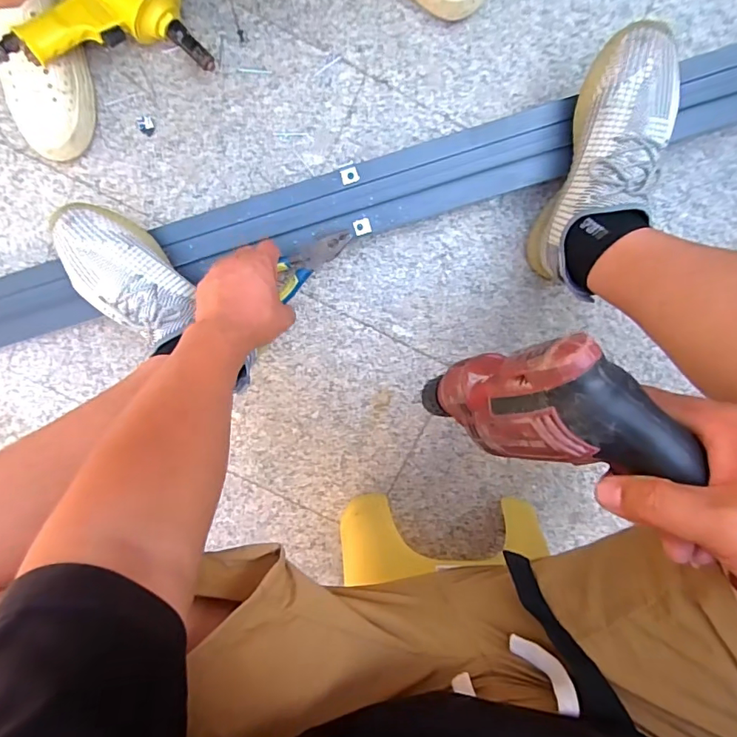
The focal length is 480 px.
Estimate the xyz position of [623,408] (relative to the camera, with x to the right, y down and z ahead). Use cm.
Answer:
(14.1, 2.2, 26.8)

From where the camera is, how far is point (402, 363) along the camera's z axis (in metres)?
0.714

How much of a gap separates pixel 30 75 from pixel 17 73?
1.8cm

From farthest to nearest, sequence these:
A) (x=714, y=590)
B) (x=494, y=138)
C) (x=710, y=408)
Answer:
(x=494, y=138)
(x=714, y=590)
(x=710, y=408)

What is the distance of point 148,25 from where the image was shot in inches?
23.01

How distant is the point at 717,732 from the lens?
0.307 metres

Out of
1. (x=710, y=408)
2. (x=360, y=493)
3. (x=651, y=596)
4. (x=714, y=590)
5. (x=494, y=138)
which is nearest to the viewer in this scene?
(x=710, y=408)

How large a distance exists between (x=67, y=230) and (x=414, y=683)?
581 millimetres

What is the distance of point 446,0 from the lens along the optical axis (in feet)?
1.968

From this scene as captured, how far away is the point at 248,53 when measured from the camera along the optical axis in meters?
0.646

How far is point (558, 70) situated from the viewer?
2.133ft

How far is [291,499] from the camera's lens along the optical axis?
75.5 centimetres

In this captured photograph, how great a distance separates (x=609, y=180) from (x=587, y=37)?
10.10 inches

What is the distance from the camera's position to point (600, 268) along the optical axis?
1.760 ft

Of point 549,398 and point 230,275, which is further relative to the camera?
point 230,275

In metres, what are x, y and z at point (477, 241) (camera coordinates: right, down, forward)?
(0.155, -0.180, 0.684)

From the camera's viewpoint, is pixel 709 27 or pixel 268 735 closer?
pixel 268 735

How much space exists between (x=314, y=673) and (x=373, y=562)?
0.924ft

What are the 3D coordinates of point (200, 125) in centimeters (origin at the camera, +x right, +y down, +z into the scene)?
(-23.0, -33.4, 66.3)

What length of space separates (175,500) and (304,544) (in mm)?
506

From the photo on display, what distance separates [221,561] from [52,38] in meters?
0.617

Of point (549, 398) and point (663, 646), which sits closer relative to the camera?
point (549, 398)

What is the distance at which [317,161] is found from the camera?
66.5 centimetres
